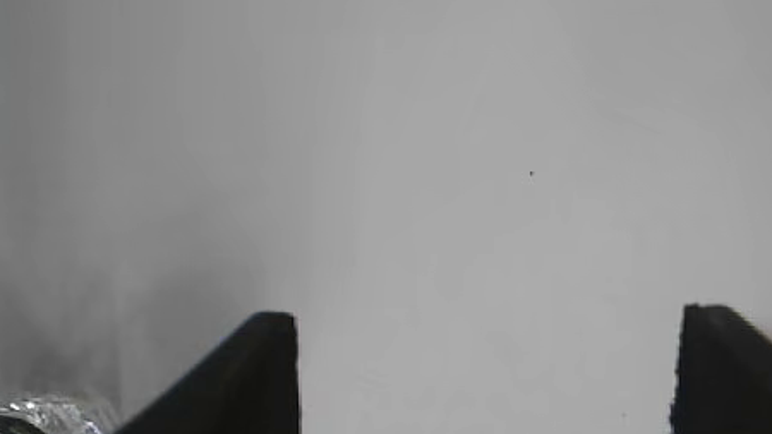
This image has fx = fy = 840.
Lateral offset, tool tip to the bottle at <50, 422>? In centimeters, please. left 17.1 cm
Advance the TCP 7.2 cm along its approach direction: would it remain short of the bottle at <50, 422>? yes
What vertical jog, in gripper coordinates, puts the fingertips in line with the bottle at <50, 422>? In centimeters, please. down 14.9 cm
